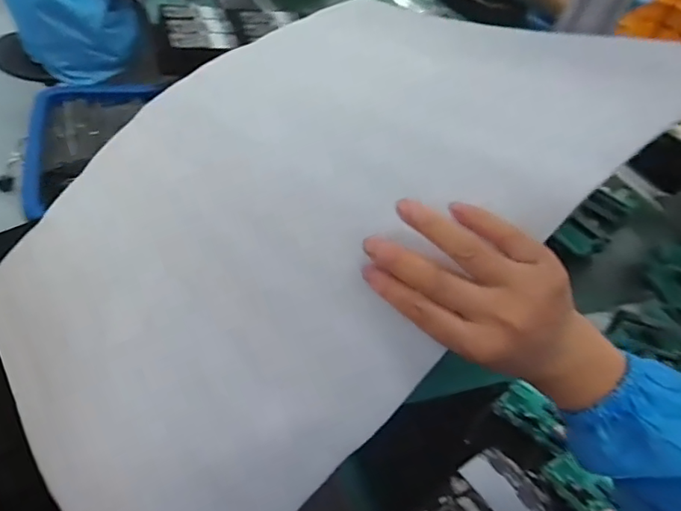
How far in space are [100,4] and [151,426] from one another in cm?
138.1

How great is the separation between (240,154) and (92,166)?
0.20 m

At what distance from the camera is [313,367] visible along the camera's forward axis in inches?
13.90

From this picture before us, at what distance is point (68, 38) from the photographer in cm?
134.7

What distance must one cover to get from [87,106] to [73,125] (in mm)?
66

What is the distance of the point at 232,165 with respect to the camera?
0.45m

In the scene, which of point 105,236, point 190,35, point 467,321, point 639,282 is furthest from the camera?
point 190,35

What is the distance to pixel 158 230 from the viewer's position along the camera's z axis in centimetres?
45.2

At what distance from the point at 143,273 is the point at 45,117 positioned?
2.463ft

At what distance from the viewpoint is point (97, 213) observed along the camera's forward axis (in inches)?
19.47

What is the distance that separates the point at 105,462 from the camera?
35.6 centimetres

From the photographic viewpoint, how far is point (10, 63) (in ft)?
4.82

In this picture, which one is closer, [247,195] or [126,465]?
[126,465]

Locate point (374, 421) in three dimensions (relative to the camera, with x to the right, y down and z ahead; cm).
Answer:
(1.9, 10.8, 34.7)

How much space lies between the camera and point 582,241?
875 millimetres

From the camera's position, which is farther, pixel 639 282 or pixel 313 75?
pixel 639 282

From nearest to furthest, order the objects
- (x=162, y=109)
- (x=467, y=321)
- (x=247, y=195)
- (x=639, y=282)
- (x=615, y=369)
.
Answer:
(x=467, y=321), (x=615, y=369), (x=247, y=195), (x=162, y=109), (x=639, y=282)

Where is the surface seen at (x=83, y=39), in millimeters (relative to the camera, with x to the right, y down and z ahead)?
(-729, -610, 1360)

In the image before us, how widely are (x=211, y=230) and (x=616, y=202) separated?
0.82 meters

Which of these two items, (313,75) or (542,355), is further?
(313,75)

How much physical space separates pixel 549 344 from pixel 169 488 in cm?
26.5

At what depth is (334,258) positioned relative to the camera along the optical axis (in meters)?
0.37

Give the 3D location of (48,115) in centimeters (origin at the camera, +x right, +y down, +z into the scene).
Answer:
(-60.1, -28.8, 97.7)
